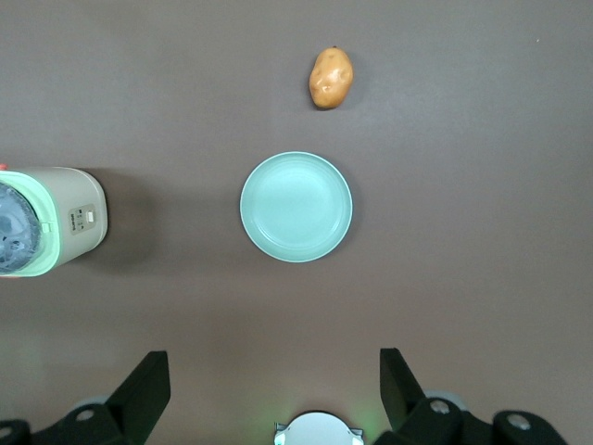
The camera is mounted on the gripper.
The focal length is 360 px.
Input: Which is nearest the camera out of the point at [515, 391] and the point at [480, 111]?
Output: The point at [480, 111].
Input: Estimate the real-world distance between the point at [515, 391] and the point at [454, 152]. Answer in centimetres. A rough figure will do. Don't use digits.
Output: Forty-nine centimetres.
Input: Which of the two, the point at [579, 337] or the point at [118, 419], is further from the camera?
Output: The point at [579, 337].
Input: Looking at this photo, is the point at [454, 152] or the point at [214, 314] farther from where the picture was taken?
Output: The point at [214, 314].
